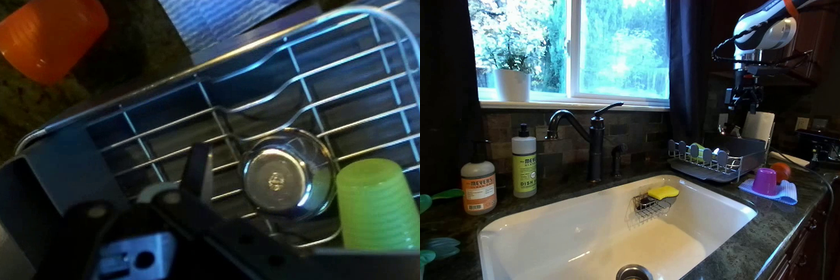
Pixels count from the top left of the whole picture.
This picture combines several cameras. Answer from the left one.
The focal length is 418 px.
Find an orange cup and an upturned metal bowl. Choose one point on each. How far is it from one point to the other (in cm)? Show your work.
Orange cup: pixel (53, 31), depth ≈ 38.4 cm
Upturned metal bowl: pixel (278, 179), depth ≈ 34.3 cm
Offset in the image plane ≈ 24.0 cm
Depth offset = 38.4 - 34.3 = 4.1 cm
Total distance = sqrt(offset in the image plane^2 + depth offset^2) = sqrt(24.0^2 + 4.1^2) = 24.3 cm
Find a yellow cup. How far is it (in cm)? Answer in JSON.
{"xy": [381, 208], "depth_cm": 34.3}
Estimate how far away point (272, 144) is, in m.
0.353
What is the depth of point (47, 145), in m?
0.351
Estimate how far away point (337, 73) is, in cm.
37.7
